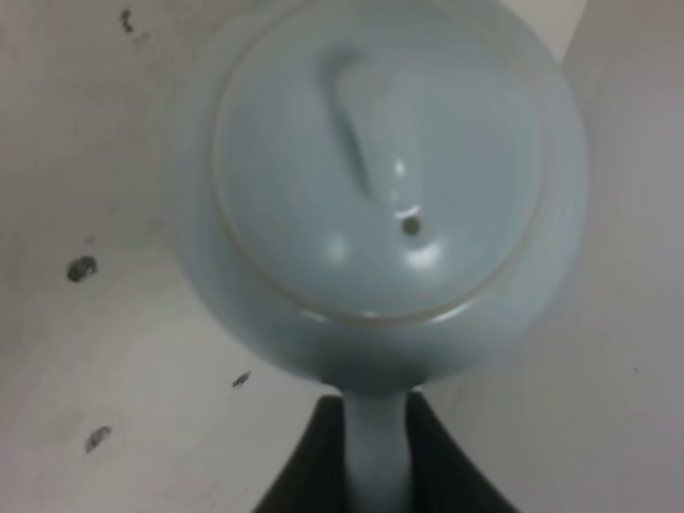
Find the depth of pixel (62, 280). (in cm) It's about 20.7 cm away.
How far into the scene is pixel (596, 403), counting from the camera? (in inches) The camera is 17.0 in from pixel (596, 403).
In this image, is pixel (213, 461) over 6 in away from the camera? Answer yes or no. Yes
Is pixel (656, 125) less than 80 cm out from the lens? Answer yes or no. Yes
